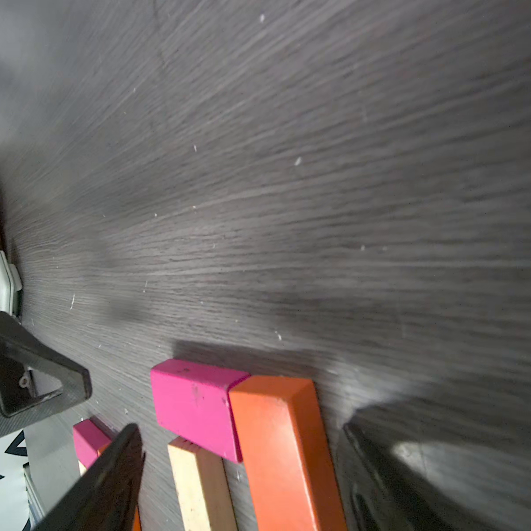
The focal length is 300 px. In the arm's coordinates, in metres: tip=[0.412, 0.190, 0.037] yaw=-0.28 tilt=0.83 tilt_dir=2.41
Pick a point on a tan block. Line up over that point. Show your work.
Tan block: pixel (201, 487)
Spot straight below the gripper: (262, 427)
Offset right in the image ≈ -0.038 m
Offset up in the image ≈ -0.046 m
Image right, in the arm's axes = (cos(yaw), sin(yaw)) = (cos(-0.28), sin(-0.28)) = (0.961, -0.276)
Image up, in the arm's axes = (-sin(yaw), cos(yaw)) = (0.276, 0.961)
Move = offset right * image right + offset up * image up = -0.038 * (0.961, -0.276) + (-0.046) * (0.276, 0.961) = (-0.049, -0.034) m
Target = tip + move = (0.412, 0.190) + (-0.049, -0.034) = (0.363, 0.156) m
Distance to move = sqrt((-0.049)^2 + (-0.034)^2) = 0.060 m
Lined up to begin with (within 0.02 m)? 0.060 >= 0.02, so no
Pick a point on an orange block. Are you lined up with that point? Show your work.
Orange block: pixel (289, 455)
Spot straight below the gripper: (262, 427)
Offset right in the image ≈ 0.010 m
Offset up in the image ≈ -0.003 m
Image right, in the arm's axes = (cos(yaw), sin(yaw)) = (cos(-0.28), sin(-0.28)) = (0.961, -0.276)
Image up, in the arm's axes = (-sin(yaw), cos(yaw)) = (0.276, 0.961)
Move = offset right * image right + offset up * image up = 0.010 * (0.961, -0.276) + (-0.003) * (0.276, 0.961) = (0.009, -0.006) m
Target = tip + move = (0.412, 0.190) + (0.009, -0.006) = (0.421, 0.184) m
Distance to move = sqrt(0.009^2 + (-0.006)^2) = 0.011 m
Lined up (within 0.02 m)? 0.011 < 0.02, so yes
